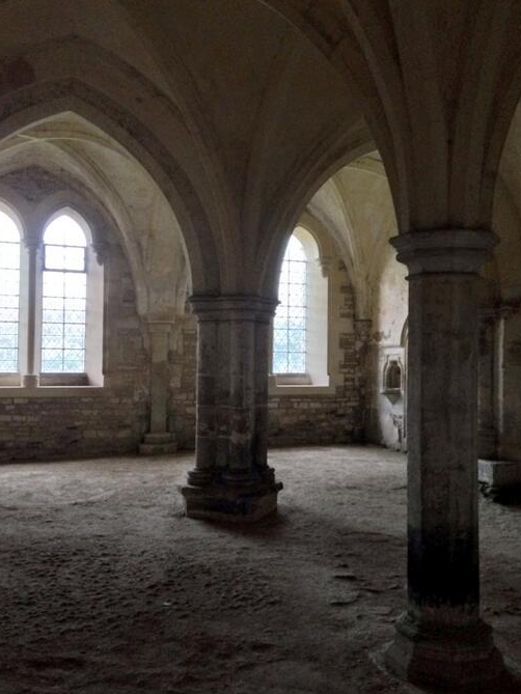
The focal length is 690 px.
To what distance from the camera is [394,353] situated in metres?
13.8

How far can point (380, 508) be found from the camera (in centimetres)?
838

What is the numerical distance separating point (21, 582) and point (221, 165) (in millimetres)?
4484

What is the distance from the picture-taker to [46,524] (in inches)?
302

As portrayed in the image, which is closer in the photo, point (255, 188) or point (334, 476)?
point (255, 188)

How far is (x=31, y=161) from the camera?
12.6m

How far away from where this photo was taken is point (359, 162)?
1164 cm

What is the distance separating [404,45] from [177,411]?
1039 cm

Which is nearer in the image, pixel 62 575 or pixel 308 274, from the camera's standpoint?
pixel 62 575

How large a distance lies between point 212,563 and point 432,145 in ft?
13.2

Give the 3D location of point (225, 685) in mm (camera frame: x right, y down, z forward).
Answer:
(-190, 1856, 3827)

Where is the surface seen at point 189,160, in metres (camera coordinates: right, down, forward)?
(-0.79, -2.08, 7.70)

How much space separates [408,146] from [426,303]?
0.95 metres

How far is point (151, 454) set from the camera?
42.5ft

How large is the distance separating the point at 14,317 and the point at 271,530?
778 cm

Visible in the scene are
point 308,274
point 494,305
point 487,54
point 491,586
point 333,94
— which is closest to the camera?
point 487,54

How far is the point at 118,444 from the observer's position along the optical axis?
43.2ft

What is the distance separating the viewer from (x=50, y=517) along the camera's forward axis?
316 inches

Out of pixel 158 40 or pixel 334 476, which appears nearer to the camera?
pixel 158 40

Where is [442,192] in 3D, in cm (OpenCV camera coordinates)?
(107, -91, 402)

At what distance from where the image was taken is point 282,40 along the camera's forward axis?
6.53 meters

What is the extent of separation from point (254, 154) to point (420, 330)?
3972mm

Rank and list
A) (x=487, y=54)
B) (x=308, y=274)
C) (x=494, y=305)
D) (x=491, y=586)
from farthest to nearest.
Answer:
(x=308, y=274) → (x=494, y=305) → (x=491, y=586) → (x=487, y=54)
